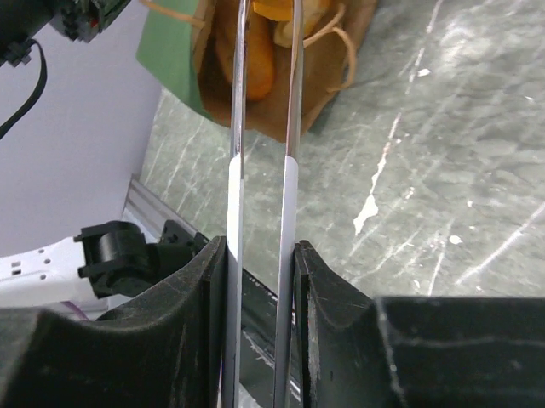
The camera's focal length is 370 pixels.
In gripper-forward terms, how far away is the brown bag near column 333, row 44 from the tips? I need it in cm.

around 28 cm

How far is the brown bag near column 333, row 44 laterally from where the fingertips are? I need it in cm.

6 cm right

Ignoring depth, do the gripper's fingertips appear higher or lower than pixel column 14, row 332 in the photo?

higher

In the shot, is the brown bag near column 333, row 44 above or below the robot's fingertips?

above

